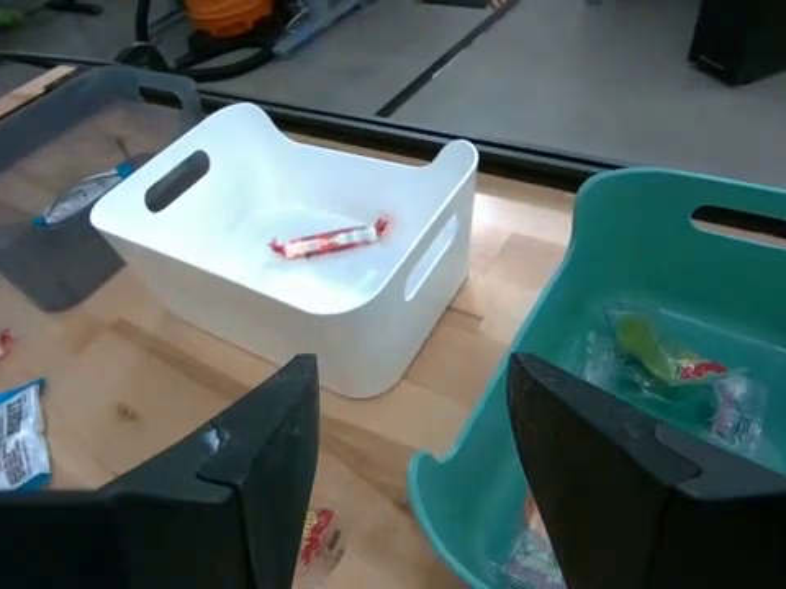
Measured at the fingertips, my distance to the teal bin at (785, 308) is two hundred twenty-seven millimetres.
